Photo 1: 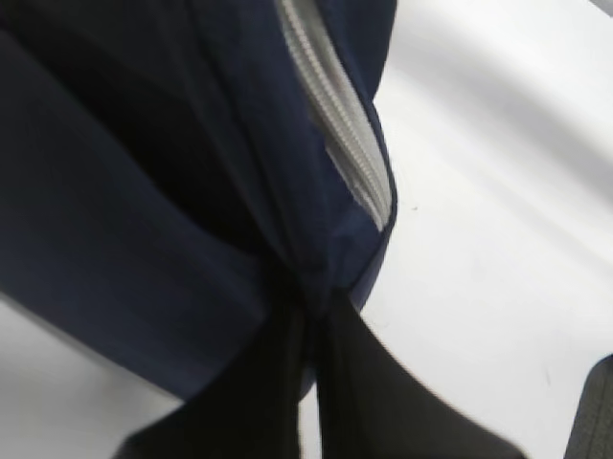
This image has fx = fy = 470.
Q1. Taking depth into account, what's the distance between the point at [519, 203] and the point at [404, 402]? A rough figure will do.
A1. 12 in

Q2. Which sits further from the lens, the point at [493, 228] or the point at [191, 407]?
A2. the point at [493, 228]

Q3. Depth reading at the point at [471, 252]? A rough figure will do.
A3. 12 in

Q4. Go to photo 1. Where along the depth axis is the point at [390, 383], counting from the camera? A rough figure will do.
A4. 3 in

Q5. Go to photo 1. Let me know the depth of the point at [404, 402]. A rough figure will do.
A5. 3 in

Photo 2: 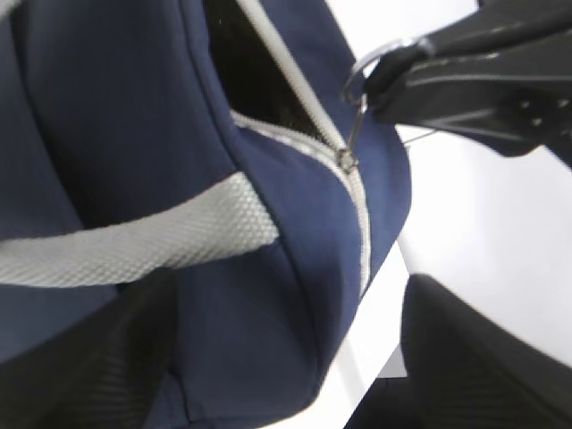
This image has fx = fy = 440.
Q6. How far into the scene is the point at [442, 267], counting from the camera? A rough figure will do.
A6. 30 in

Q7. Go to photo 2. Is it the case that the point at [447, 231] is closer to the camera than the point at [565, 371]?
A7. nope

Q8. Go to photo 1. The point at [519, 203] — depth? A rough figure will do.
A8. 14 in

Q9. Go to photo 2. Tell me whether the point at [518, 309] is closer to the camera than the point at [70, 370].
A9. nope

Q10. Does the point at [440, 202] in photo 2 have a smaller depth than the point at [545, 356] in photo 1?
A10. nope

